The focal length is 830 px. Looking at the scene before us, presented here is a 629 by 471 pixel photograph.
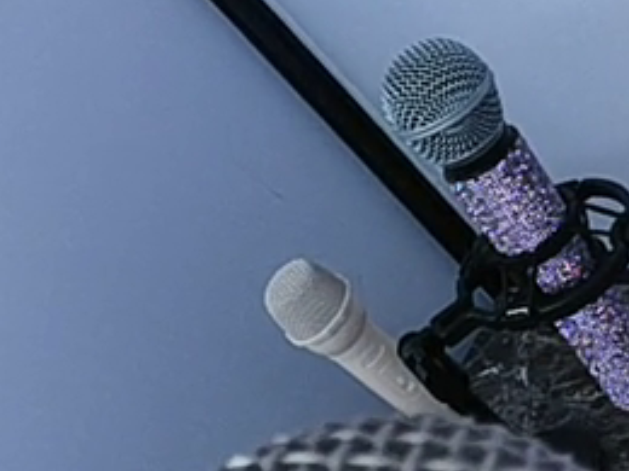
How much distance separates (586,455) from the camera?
669 millimetres

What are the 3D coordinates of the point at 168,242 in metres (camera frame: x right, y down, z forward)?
(-0.141, 0.007, 0.790)

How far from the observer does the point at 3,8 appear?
71.3cm

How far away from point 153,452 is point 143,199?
0.787 ft

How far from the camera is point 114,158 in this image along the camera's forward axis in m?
0.766

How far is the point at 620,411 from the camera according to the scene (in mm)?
673

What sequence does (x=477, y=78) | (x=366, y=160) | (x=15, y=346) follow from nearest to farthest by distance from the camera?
1. (x=477, y=78)
2. (x=15, y=346)
3. (x=366, y=160)

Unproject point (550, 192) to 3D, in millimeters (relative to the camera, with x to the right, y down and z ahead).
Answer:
(110, -21, 375)

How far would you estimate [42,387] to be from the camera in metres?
0.715

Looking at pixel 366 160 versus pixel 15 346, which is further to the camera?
pixel 366 160

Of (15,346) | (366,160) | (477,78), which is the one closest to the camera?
(477,78)

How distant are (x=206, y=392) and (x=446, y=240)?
0.338 meters

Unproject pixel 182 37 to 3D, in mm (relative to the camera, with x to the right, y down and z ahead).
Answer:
(-134, -197, 809)

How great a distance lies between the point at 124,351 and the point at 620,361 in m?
0.485

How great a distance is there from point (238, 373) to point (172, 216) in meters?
0.168

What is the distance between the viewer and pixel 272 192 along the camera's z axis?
2.798ft

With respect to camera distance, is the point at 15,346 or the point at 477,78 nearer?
the point at 477,78

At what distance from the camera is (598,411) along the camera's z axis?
0.695 m

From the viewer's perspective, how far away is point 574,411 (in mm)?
717

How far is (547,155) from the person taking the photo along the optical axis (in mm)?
758

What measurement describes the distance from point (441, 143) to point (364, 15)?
0.440 metres

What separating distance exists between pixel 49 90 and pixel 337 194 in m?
0.327
